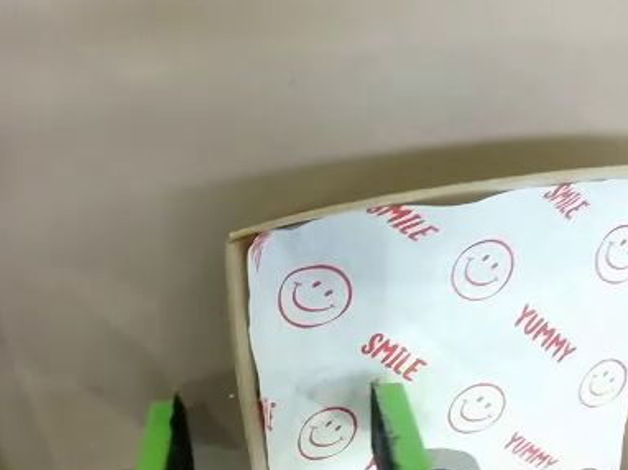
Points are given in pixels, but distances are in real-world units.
est. distance the spot at (53, 286) to the spot at (508, 339) - 124 mm
depth of the box seen at (485, 326) - 159 mm
camera range to the spot at (296, 469) - 162 mm
estimated 3D distance, the box seen at (485, 326) to the spot at (193, 321) - 79 mm
the spot at (508, 339) distance from lens - 161 mm
sensor-to-spot at (193, 321) distance - 148 mm
3D distance between the spot at (92, 411) and the spot at (296, 469) - 60 mm
